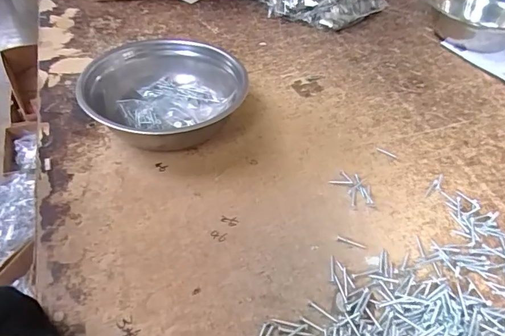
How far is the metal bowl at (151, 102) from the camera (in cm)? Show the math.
Opposite edges: (75, 94), (247, 94)
True size ≈ 22.9 cm
Size in the image = 247 - 75 = 172 px
Focal length ≈ 390 px
Depth = focal length × true size / size in the image = 390 × 22.9 / 172 = 51.9 cm
